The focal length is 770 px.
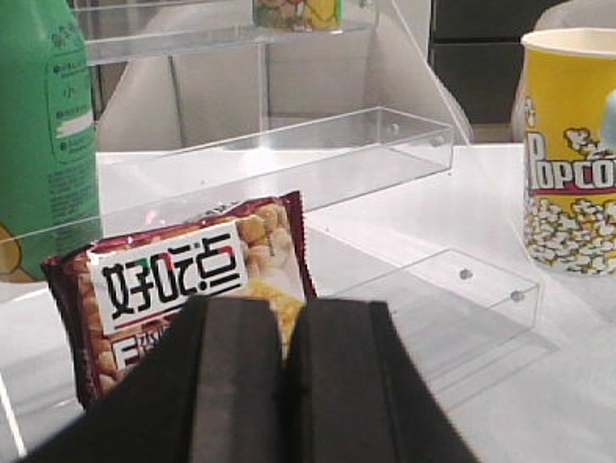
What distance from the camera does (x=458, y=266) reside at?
63.1cm

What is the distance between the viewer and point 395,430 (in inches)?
3.34

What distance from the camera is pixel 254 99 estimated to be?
3.541 ft

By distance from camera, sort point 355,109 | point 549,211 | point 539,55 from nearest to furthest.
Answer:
point 539,55
point 549,211
point 355,109

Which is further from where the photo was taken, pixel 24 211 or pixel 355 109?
pixel 355 109

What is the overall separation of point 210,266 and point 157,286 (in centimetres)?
3.0

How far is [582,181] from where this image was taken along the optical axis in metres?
0.58

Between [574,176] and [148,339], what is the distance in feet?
1.19

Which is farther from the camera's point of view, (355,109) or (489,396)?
(355,109)

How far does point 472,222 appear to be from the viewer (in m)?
0.72

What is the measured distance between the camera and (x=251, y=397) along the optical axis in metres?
0.09

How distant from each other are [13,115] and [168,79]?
0.68 metres

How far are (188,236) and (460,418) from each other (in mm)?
193

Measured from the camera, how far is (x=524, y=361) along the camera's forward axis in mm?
502

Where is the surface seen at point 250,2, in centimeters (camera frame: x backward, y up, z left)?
(-54.9, 16.6, 4.2)

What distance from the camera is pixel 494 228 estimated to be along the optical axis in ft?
2.32

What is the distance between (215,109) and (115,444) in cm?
99.4

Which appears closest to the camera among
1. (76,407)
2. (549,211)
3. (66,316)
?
(66,316)

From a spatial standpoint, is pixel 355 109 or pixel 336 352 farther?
pixel 355 109

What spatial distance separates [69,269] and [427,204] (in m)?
0.48

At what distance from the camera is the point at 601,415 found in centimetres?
45.2

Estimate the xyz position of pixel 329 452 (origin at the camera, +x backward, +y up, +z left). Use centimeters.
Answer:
(-8.0, -2.2, -0.2)

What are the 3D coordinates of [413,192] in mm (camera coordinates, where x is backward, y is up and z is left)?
(-795, 41, -108)
